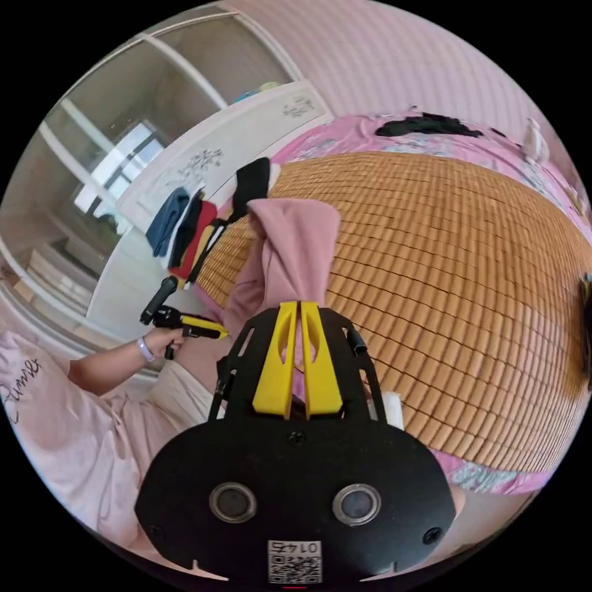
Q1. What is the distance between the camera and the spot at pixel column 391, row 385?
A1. about 25.5 cm

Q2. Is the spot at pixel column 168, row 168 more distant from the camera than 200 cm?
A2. nope

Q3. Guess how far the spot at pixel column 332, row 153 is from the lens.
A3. about 77.4 cm

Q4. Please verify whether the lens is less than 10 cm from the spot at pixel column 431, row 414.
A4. nope

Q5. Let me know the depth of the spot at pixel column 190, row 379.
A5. about 38.7 cm

